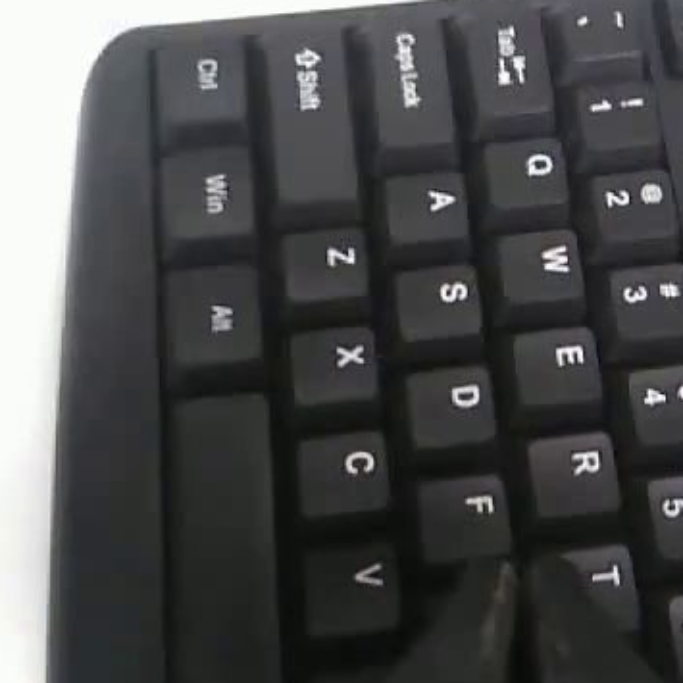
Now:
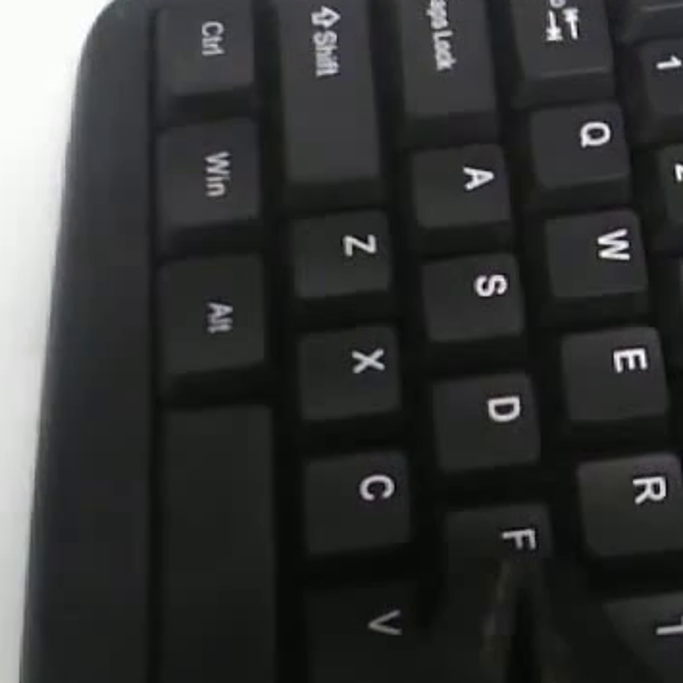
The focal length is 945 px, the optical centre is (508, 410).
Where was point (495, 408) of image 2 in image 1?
[458, 396]
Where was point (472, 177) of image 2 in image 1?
[436, 200]
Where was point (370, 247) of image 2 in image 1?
[350, 258]
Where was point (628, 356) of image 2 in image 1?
[568, 352]
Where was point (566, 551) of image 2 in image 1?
[518, 513]
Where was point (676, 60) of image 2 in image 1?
[606, 103]
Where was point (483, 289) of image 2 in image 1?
[447, 295]
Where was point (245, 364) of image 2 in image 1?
[244, 359]
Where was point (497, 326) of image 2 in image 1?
[459, 326]
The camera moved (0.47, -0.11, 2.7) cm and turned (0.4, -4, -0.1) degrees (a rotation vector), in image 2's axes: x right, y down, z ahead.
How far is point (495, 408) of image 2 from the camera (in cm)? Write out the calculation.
Same point in image 1: (458, 396)
Lens distortion: small
Corrected for the turn = (458, 396) rotated by (-0.4, 4, 0.1) degrees = (524, 403)
Parallax in x = 524 − 495 = 29 px
Pixels from centre = 524 − 508 = 16 px
Depth = (focal length × move right − pixels from centre × move ahead) ÷ parallax = (945 × 0.47 − 16 × 2.7) ÷ 29 = (444.15 − 43.2) ÷ 29 = 400.95 ÷ 29 = 13.8 cm
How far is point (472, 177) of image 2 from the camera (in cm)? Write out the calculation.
Same point in image 1: (436, 200)
Lens distortion: small
Corrected for the turn = (436, 200) rotated by (-0.4, 4, 0.1) degrees = (503, 207)
Parallax in x = 503 − 472 = 31 px
Pixels from centre = 503 − 508 = -5 px
Depth = (focal length × move right − pixels from centre × move ahead) ÷ parallax = (945 × 0.47 − (-5) × 2.7) ÷ 31 = (444.15 − (-13.5)) ÷ 31 = 457.65 ÷ 31 = 14.8 cm
